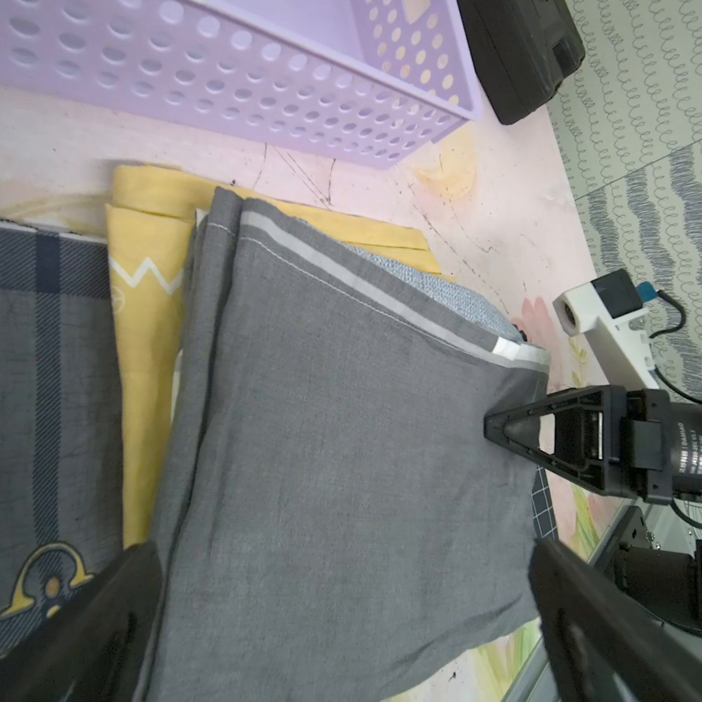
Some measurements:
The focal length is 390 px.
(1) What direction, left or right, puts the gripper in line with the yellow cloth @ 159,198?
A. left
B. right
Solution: A
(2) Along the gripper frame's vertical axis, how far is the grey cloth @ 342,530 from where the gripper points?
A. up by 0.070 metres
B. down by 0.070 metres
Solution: B
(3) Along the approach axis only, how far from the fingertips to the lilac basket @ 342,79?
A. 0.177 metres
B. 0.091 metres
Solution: A
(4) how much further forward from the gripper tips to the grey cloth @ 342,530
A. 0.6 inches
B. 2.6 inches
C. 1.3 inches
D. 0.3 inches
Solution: B
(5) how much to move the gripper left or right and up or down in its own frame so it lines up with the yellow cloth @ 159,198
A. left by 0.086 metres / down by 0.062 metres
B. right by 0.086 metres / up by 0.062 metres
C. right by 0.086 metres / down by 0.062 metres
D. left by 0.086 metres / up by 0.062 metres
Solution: D
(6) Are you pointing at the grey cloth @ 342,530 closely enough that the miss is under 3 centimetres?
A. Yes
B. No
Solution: B
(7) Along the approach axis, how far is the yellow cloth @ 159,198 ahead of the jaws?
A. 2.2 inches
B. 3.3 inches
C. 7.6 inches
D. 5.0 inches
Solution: D
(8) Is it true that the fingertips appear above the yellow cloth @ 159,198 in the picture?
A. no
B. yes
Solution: A
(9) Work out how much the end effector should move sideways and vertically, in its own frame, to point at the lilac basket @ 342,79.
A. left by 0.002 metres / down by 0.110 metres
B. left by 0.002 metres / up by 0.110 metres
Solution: B
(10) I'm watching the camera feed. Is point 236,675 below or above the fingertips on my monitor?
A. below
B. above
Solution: A
